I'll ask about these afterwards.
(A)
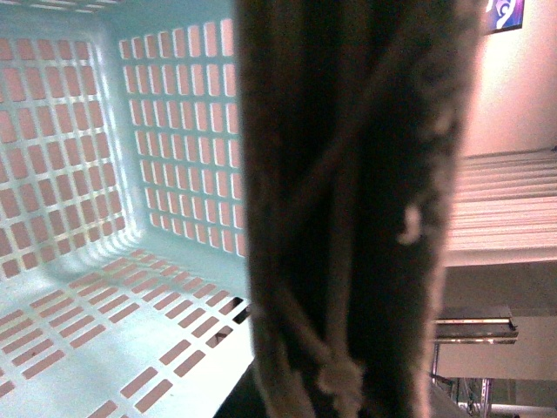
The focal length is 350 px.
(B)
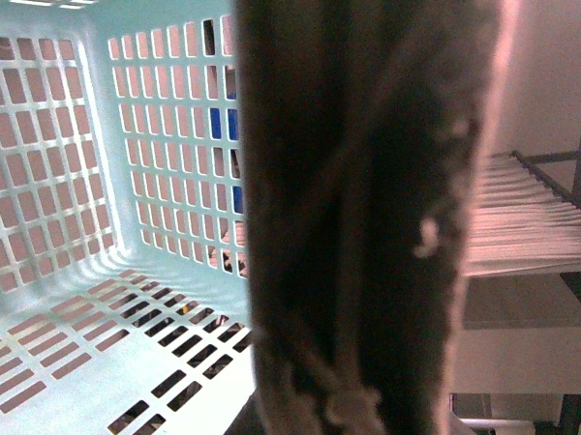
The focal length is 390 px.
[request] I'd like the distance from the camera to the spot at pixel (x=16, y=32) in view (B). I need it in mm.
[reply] 249 millimetres.
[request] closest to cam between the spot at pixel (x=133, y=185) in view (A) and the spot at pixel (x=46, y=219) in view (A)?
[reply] The spot at pixel (x=46, y=219) in view (A).
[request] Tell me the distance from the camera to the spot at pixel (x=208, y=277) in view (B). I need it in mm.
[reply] 321 millimetres.
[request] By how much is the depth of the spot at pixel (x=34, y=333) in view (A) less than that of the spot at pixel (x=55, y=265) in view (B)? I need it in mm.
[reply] 61 millimetres.
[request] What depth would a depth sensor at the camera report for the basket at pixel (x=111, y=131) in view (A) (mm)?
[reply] 305 millimetres.
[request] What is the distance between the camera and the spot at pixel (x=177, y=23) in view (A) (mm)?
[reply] 249 millimetres.
